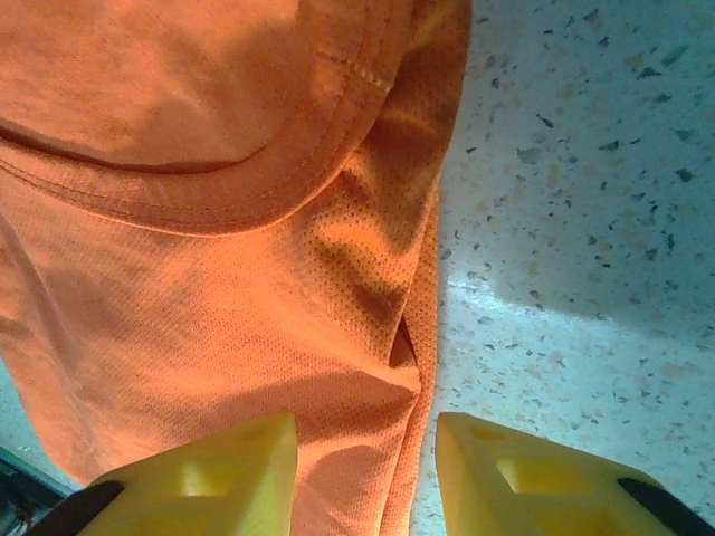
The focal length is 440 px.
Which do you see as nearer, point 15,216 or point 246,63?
point 246,63

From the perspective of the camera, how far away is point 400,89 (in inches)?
3.44

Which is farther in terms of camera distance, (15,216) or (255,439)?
(15,216)

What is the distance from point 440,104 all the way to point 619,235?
45 mm

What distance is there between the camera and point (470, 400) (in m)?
0.127

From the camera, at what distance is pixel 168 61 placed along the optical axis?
10.0 cm

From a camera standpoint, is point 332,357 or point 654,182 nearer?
point 654,182

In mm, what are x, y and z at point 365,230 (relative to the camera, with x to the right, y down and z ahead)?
(2, -10, 100)

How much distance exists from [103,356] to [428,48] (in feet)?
0.503

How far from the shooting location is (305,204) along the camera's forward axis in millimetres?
101

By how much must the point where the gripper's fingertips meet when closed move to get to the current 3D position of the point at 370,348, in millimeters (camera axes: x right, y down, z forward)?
(1, -15, 20)

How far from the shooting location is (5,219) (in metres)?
0.152

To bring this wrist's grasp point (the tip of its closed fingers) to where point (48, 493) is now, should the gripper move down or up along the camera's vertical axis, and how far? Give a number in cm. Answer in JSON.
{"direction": "down", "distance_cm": 17.7}

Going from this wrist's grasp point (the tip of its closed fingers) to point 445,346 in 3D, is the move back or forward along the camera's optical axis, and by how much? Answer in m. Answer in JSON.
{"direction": "forward", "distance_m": 0.029}

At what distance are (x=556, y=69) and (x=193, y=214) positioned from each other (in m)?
0.089

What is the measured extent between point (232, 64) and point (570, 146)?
73mm

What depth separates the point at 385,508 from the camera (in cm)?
15.4

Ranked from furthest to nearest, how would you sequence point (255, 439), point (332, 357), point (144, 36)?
point (332, 357), point (144, 36), point (255, 439)

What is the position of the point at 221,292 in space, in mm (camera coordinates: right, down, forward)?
(-40, 6, 128)

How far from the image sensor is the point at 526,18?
79mm

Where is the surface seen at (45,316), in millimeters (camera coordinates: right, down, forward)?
(-131, 18, 180)

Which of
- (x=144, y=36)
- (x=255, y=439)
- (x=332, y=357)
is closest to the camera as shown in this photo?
(x=255, y=439)

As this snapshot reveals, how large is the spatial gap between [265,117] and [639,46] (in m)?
0.074

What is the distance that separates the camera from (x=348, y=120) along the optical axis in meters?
0.091

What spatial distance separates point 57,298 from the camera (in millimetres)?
160

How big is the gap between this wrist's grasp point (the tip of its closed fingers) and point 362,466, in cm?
5.5

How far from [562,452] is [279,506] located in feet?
0.164
